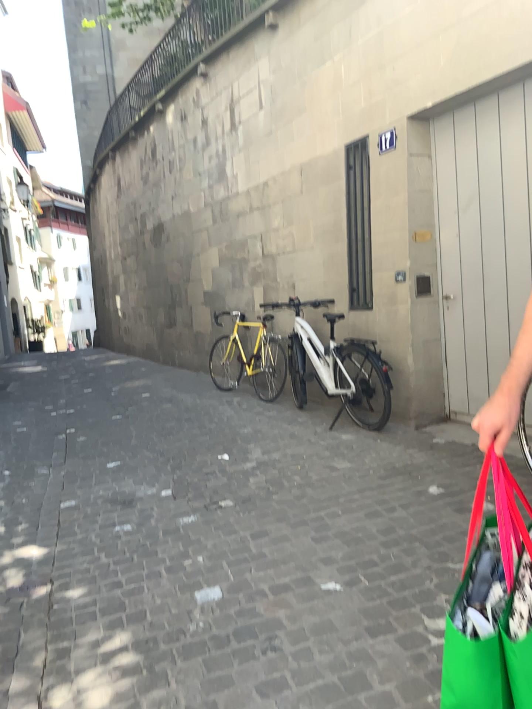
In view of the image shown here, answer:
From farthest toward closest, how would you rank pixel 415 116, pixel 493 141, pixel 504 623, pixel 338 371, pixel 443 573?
pixel 338 371
pixel 415 116
pixel 493 141
pixel 443 573
pixel 504 623

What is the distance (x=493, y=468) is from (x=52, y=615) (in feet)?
6.49

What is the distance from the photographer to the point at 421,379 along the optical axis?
185 inches

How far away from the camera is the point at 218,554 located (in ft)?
9.34

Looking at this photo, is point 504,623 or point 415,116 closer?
point 504,623

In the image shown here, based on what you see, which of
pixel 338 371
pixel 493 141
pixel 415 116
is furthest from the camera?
pixel 338 371

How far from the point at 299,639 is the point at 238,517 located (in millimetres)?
1195

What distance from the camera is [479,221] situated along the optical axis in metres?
4.24

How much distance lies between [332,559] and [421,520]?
0.57m

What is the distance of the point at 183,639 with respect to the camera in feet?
7.15

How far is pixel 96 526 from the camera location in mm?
3357

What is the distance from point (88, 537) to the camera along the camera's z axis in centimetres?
321

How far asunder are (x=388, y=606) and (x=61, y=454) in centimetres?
344

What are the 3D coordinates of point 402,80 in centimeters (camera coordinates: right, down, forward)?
(103, -208, 452)

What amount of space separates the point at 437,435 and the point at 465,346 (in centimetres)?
71

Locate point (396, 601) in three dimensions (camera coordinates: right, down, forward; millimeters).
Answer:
(495, 954, 2271)

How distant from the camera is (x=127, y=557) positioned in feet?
9.60

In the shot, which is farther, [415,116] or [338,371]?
[338,371]

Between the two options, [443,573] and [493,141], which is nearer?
[443,573]

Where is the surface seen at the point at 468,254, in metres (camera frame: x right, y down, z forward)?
(1.49, -0.72, 4.39)

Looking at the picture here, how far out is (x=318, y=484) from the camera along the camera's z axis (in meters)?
3.64

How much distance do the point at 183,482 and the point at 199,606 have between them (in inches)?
63.2

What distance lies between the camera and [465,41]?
3.91 meters
